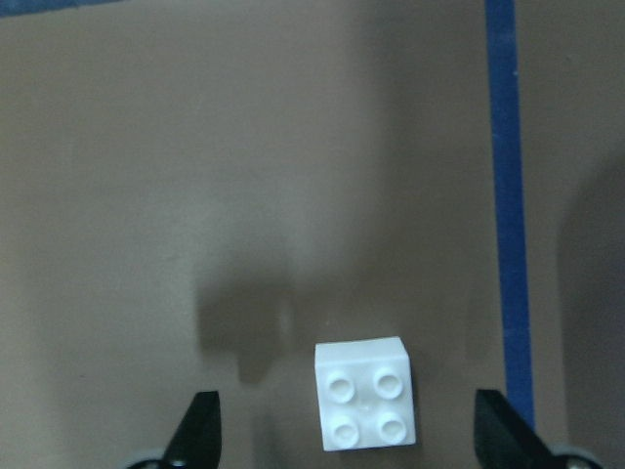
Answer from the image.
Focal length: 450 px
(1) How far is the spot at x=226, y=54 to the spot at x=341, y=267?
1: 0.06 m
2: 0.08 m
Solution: 2: 0.08 m
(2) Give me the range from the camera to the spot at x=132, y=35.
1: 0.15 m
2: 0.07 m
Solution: 1: 0.15 m
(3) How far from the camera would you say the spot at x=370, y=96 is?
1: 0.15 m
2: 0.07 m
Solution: 1: 0.15 m
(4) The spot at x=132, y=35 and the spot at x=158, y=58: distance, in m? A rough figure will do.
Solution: 0.01 m
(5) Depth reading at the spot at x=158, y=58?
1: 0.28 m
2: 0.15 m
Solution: 2: 0.15 m
